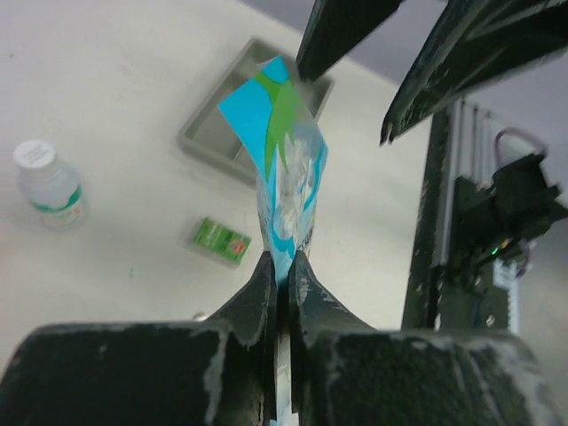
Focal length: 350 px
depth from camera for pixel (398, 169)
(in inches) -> 21.2 inches
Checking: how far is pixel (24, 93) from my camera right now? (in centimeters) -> 39.8 centimeters
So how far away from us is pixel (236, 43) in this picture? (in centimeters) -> 55.1 centimeters
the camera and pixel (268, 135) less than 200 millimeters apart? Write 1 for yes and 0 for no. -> 1
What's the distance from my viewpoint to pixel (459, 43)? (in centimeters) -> 10.8 centimeters
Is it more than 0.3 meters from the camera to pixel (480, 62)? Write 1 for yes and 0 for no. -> 0
